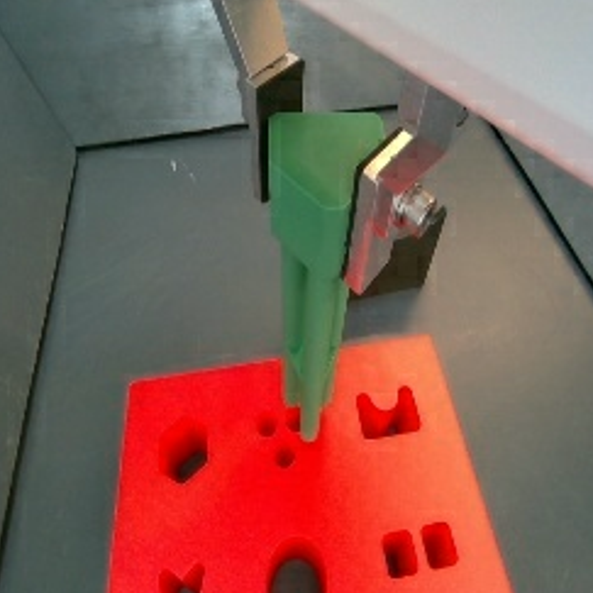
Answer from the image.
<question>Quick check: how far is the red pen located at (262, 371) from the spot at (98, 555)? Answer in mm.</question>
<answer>No red pen visible</answer>
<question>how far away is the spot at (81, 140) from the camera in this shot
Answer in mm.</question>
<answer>About 478 millimetres</answer>
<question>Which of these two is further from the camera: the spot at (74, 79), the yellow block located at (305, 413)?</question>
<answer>Can't see any yellow block</answer>
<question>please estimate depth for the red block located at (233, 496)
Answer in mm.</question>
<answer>About 240 millimetres</answer>
